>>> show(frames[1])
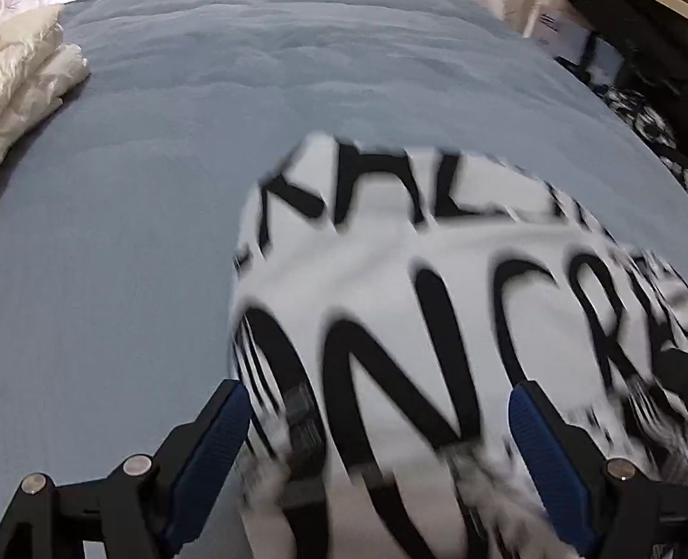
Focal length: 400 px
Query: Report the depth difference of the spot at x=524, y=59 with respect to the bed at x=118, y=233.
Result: 0.330 meters.
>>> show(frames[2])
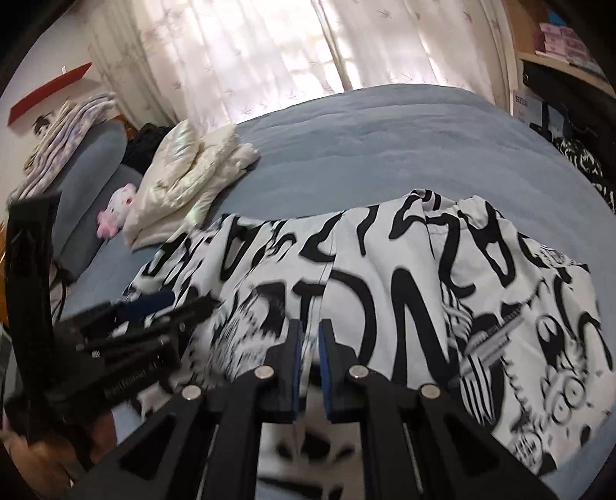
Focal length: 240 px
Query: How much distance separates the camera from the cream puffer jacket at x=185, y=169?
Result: 0.418 meters.
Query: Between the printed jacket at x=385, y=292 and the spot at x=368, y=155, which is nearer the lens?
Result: The printed jacket at x=385, y=292.
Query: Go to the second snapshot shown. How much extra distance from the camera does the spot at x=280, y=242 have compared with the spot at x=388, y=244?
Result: 0.071 meters.
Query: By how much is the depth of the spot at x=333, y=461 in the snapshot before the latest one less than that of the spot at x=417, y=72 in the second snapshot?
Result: 0.687 meters.
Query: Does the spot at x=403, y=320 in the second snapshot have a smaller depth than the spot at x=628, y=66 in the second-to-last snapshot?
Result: Yes.
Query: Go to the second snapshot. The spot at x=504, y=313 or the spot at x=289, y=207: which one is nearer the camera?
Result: The spot at x=504, y=313.
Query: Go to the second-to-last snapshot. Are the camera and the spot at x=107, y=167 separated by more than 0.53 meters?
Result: No.
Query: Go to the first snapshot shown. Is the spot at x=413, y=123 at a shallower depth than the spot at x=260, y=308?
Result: No.
